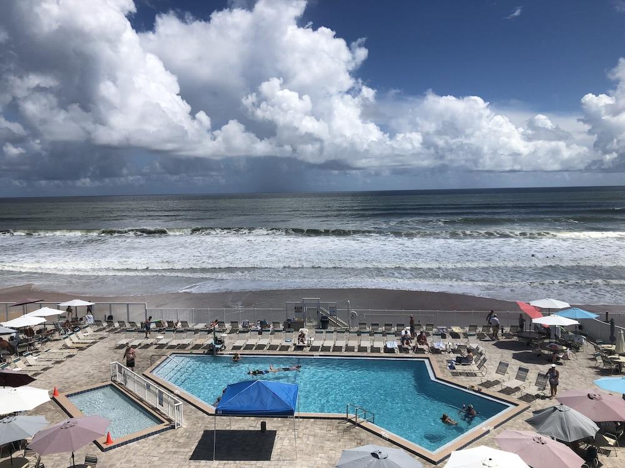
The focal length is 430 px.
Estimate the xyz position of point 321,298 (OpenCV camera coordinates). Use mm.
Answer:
(573, 4091, 27359)

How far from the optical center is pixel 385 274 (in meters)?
34.0

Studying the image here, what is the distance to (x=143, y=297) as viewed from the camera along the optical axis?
2856 centimetres

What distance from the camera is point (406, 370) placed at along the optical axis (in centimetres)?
1725

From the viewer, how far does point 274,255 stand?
141ft

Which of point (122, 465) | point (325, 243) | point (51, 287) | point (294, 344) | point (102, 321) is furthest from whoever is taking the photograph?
point (325, 243)

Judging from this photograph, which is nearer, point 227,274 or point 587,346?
point 587,346

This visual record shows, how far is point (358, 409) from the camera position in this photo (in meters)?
13.8

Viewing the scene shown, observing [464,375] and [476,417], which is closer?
[476,417]

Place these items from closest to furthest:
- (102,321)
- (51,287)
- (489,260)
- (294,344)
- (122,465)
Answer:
1. (122,465)
2. (294,344)
3. (102,321)
4. (51,287)
5. (489,260)

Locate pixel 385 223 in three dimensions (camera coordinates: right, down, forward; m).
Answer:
(12.72, -1.89, 74.94)

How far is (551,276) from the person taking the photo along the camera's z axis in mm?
32812

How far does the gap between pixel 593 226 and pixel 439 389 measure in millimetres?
62459

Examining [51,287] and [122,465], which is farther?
[51,287]

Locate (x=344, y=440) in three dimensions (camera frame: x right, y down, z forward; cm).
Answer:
(84, 554, 1156)

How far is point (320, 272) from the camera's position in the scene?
115 ft

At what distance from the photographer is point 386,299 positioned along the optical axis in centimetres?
2717

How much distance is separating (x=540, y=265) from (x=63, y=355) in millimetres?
35060

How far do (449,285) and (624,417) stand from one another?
2005cm

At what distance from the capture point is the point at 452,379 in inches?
622

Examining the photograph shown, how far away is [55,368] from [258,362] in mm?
7987

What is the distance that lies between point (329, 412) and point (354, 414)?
86cm

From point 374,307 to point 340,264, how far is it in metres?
12.3
